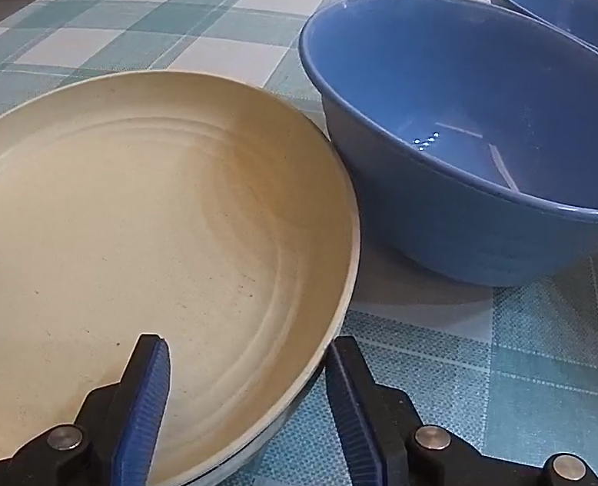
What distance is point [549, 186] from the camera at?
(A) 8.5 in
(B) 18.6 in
A

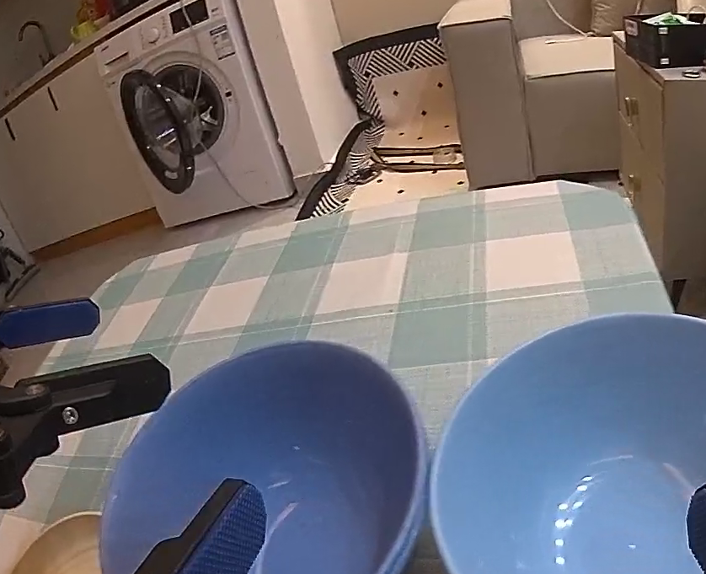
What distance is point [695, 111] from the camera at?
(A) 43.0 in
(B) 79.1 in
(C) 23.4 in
C

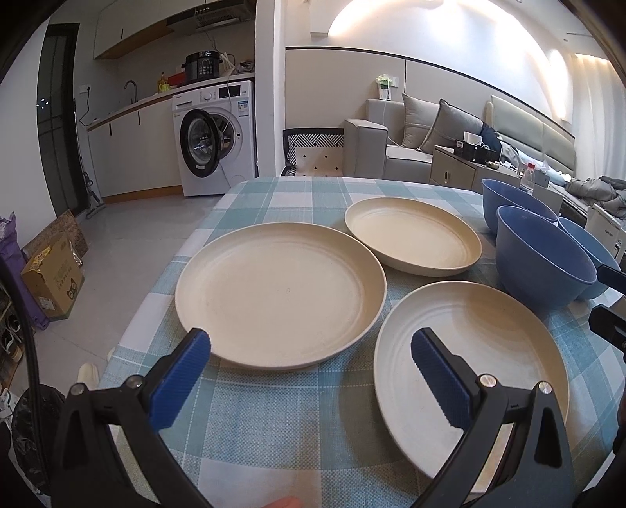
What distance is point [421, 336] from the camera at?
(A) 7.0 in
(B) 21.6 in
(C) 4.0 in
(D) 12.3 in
C

